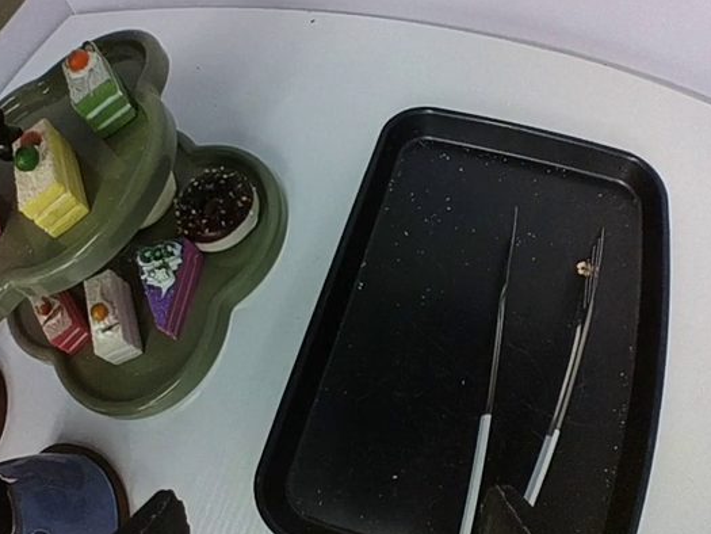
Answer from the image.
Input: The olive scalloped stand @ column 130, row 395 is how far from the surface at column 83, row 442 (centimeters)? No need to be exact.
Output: The distance from the surface at column 83, row 442 to the olive scalloped stand @ column 130, row 395 is 6 cm.
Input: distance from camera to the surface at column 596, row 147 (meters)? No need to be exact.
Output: From where the picture was taken, the surface at column 596, row 147 is about 0.34 m away.
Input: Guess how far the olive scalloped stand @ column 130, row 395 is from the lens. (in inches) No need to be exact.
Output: The olive scalloped stand @ column 130, row 395 appears at a camera distance of 12 in.
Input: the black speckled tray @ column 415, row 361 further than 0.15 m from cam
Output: Yes
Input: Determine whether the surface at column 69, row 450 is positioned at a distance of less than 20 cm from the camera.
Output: No
